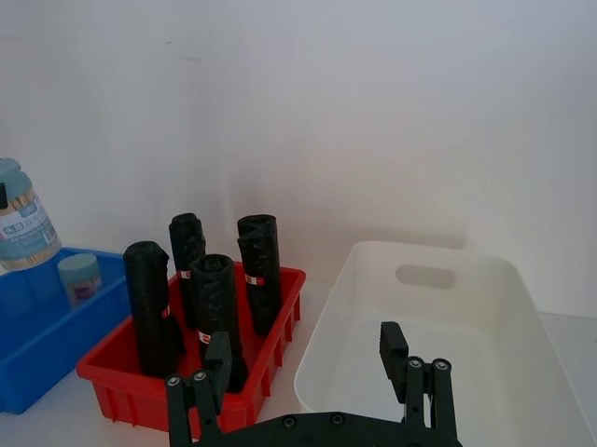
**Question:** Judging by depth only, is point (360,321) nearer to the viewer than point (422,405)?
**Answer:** no

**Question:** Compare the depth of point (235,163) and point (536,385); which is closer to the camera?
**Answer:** That would be point (536,385).

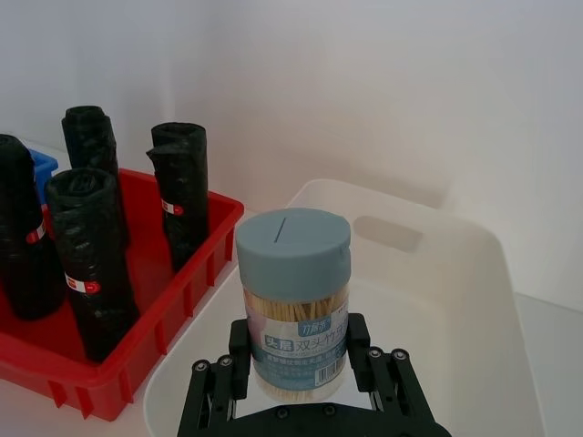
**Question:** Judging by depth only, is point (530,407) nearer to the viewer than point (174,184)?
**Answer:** yes

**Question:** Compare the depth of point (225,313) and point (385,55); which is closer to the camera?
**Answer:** That would be point (225,313).

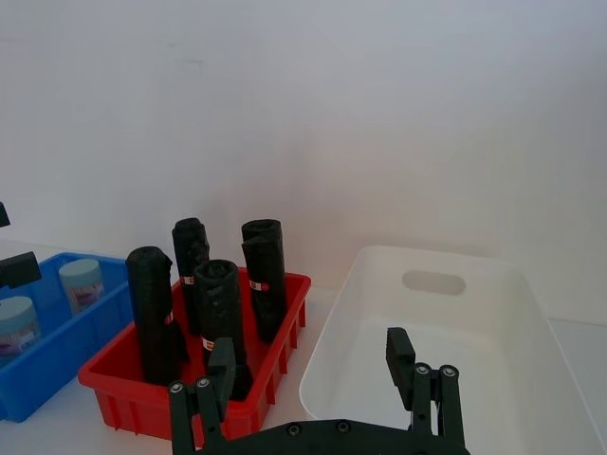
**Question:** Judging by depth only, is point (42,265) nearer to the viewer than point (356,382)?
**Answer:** no

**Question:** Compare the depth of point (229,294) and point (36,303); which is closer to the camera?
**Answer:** That would be point (229,294).

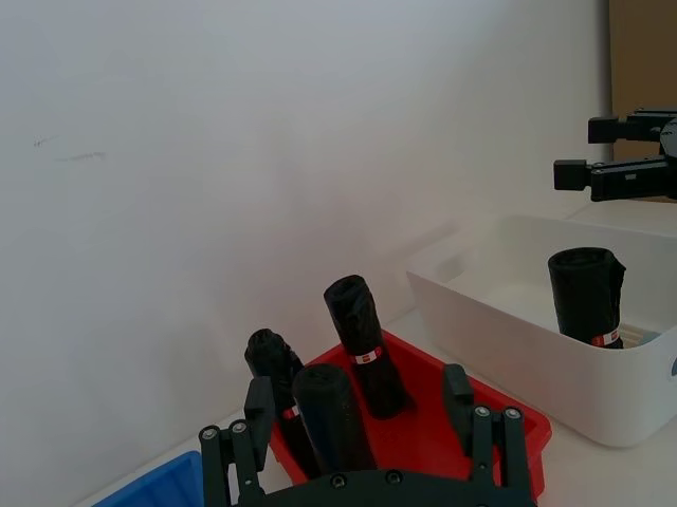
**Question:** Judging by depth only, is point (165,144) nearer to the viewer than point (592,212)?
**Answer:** yes

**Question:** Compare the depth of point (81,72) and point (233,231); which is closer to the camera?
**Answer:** That would be point (81,72).

